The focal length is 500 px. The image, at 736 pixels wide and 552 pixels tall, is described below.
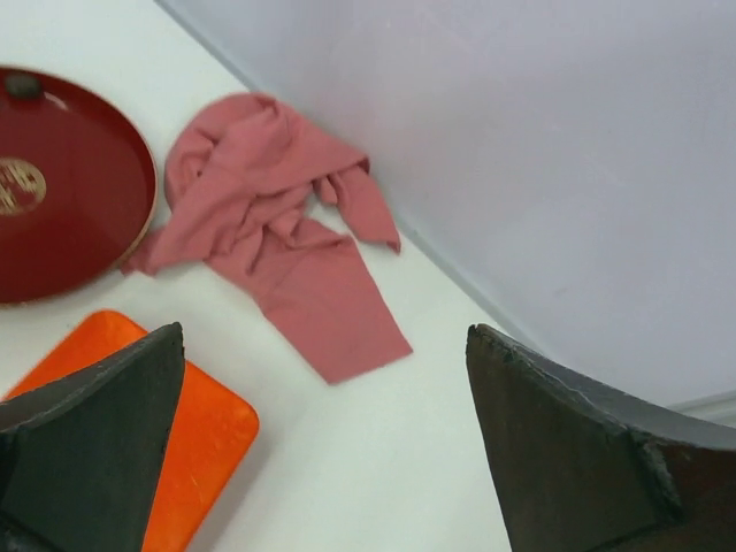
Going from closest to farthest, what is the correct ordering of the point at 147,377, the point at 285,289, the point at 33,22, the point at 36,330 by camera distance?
the point at 147,377 < the point at 36,330 < the point at 285,289 < the point at 33,22

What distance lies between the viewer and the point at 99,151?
0.559 meters

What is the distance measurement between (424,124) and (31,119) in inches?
18.18

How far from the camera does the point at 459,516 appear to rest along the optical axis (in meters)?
0.546

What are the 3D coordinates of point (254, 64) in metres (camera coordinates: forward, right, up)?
(0.708, -0.165, 0.306)

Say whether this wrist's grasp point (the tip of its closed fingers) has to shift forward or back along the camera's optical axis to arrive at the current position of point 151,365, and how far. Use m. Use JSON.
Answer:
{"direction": "back", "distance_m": 0.033}

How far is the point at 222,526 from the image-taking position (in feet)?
1.456

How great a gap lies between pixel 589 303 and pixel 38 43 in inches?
30.13

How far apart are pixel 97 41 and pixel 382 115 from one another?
0.392m

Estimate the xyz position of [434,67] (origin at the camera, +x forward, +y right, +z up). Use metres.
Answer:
(0.566, 0.073, 0.235)

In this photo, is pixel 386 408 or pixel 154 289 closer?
pixel 154 289

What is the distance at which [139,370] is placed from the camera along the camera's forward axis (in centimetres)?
11.0

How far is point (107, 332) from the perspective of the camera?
0.416 metres

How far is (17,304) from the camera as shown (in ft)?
1.409

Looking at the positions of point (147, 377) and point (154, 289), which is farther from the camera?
point (154, 289)

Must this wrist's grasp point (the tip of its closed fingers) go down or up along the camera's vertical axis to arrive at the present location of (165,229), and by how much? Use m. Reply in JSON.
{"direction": "up", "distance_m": 0.066}

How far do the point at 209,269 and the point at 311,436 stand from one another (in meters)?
0.215

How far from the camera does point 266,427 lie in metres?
0.501

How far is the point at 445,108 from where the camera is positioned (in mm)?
589

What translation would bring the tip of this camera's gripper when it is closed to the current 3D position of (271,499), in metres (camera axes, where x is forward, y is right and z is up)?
(0.323, -0.080, -0.199)

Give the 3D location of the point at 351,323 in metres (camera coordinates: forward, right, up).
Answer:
(0.588, -0.021, -0.056)

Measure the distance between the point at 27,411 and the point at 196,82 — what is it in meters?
0.684

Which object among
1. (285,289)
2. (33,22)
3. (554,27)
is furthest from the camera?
(33,22)

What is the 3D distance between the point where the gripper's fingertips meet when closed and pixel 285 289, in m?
0.418

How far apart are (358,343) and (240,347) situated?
0.448 feet

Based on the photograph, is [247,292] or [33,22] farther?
[33,22]

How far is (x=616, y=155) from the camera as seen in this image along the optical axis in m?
0.519
